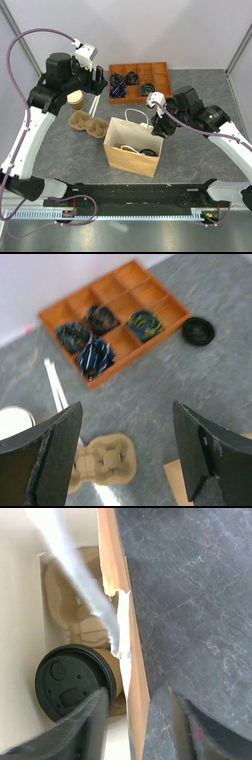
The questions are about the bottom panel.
### Which way is the takeout coffee at 74,681 from the fingertips, left or right, and how far? (in centimetres)
6.4 cm to the left

### Looking down the gripper's axis, how far ahead of the tips is the takeout coffee at 74,681? (in centimetres)
Around 7.6 cm

